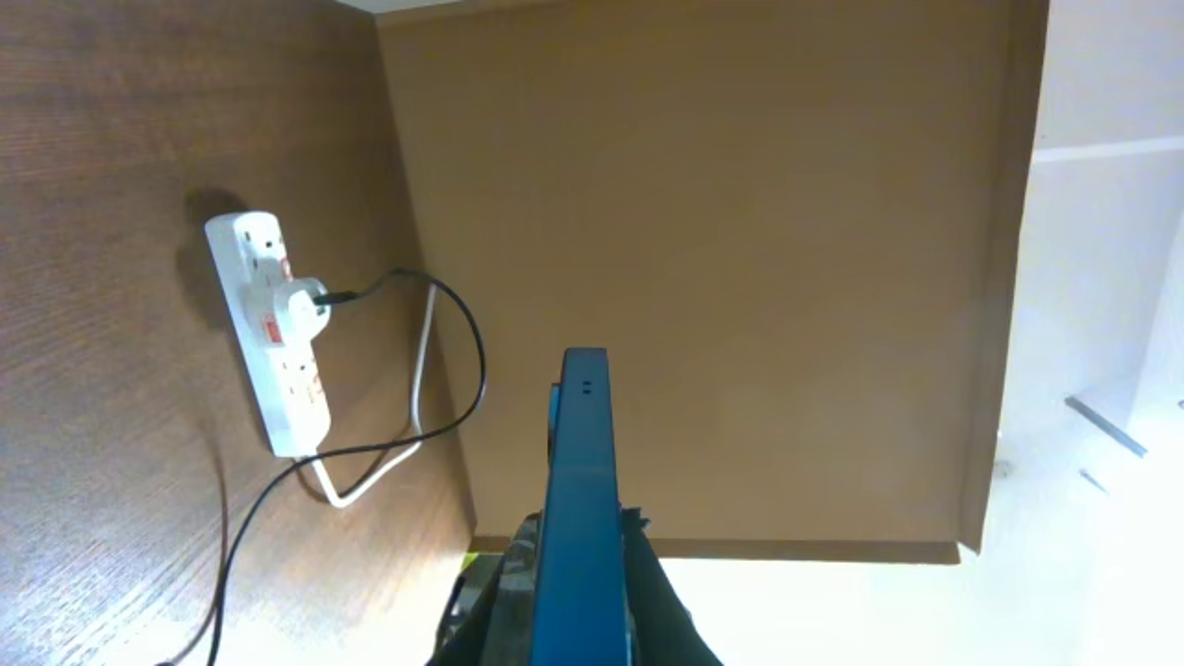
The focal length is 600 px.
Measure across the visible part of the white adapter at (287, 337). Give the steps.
Real size ≈ 20.5 cm
Opposite edges: (251, 212), (319, 443)
Size in the image = √((319 - 251)² + (443 - 212)²) = 241 px
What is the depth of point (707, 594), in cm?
279.1
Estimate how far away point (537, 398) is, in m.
0.925
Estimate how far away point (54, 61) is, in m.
0.346
